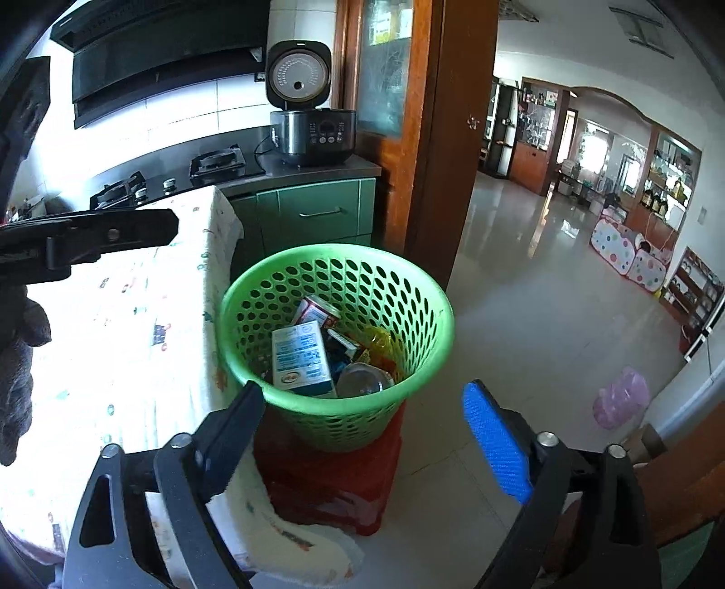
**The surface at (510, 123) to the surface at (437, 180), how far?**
about 457.6 cm

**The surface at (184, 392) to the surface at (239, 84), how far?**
about 122.9 cm

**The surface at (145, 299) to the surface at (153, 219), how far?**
about 24.8 cm

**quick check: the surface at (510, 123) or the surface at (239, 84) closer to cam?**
the surface at (239, 84)

